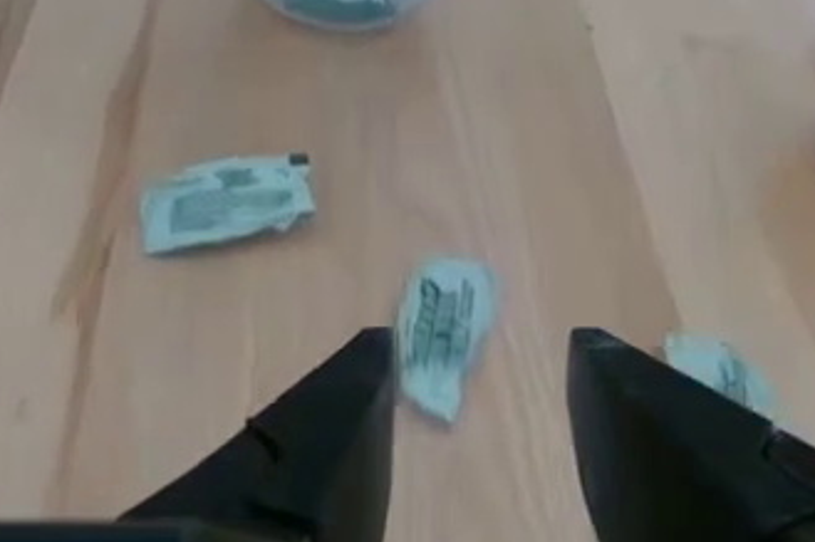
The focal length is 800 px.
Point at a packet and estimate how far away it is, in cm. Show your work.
Position in the image: (447, 322)
Edge pixels: (396, 320), (479, 348)
Apparent size = sqrt((479 - 396)^2 + (348 - 320)^2) = 88 px
Physical size ≈ 2.7 cm
Depth = focal length * physical size / apparent size = 800 * 2.7 / 88 = 24.5 cm
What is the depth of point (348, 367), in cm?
9.1
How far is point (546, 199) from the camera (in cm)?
29.4
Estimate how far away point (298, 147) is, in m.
0.290
